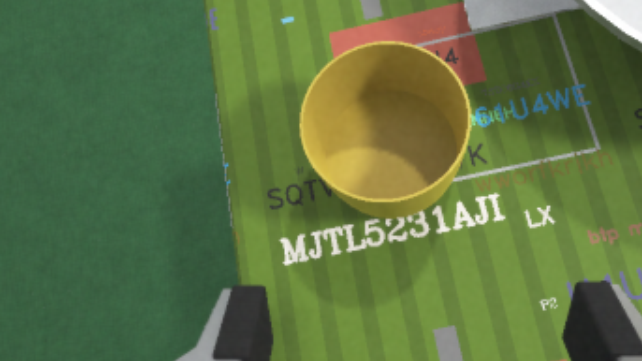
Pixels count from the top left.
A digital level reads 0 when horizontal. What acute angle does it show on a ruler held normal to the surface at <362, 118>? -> 90°.
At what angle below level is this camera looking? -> 72°.
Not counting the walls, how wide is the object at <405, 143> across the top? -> 2.3 inches.
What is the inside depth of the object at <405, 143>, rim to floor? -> 1.5 inches.
